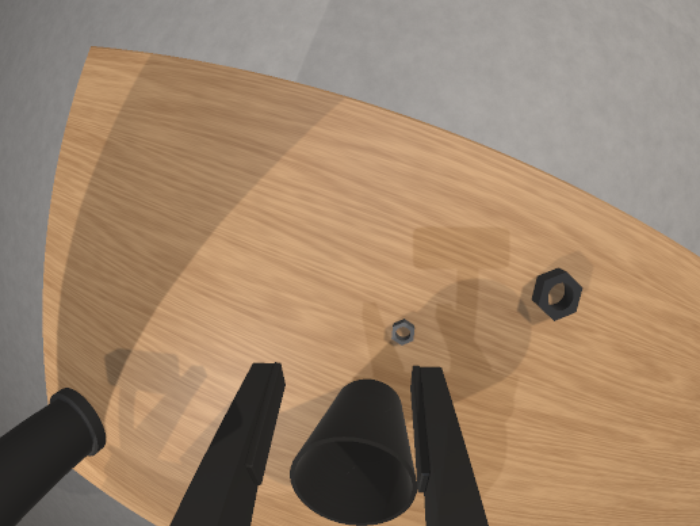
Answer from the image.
Q1. For the nut @ (x=567, y=297), what's the left/right correction for the gripper in m? Just the number. Use signs: + is right.
A1. +0.152

Q2. How far are the fingers' ends from the nut @ (x=397, y=336) in m? Just the number.
A2. 0.157

Q3. For the fingertips to meet the point at (x=573, y=515), what sideways, vertical and forward/back shift is required in m? Just the number. Count right and down and forward as positive.
A3. (+0.225, +0.289, +0.046)

Q4. If the end effector should aim straight at the point at (x=383, y=419), what in-plane move is needed in m? Just the number. Use signs: + is right and down.
A4. (+0.015, +0.105)

